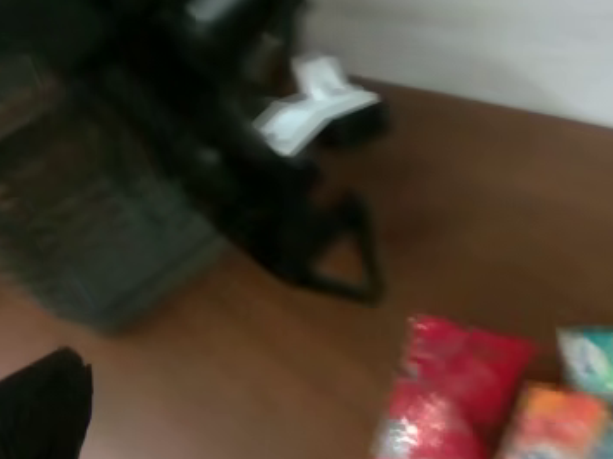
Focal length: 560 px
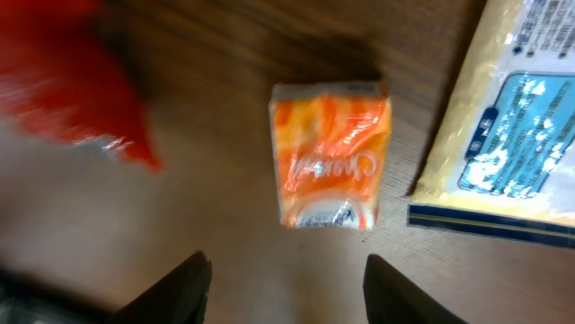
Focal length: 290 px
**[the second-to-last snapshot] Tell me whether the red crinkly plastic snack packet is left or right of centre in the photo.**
right

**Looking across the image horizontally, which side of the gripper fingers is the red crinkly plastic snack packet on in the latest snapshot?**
left

